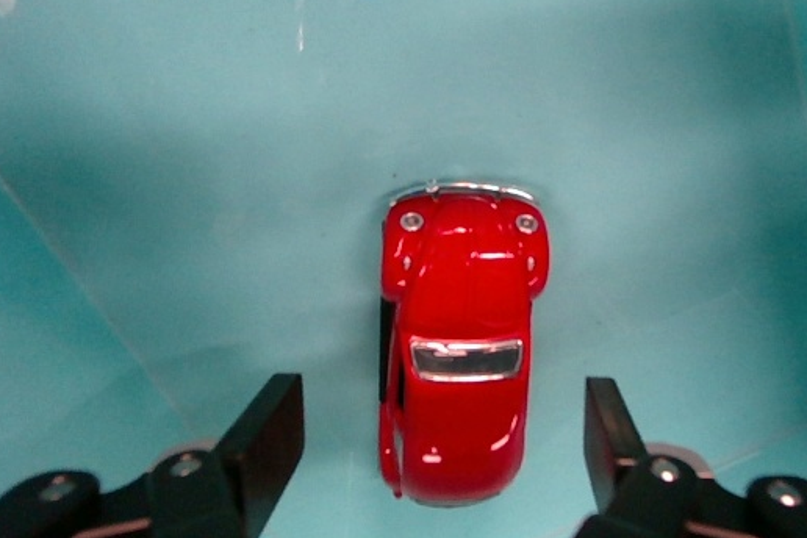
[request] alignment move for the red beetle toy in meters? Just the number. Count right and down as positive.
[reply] [0.005, -0.042]
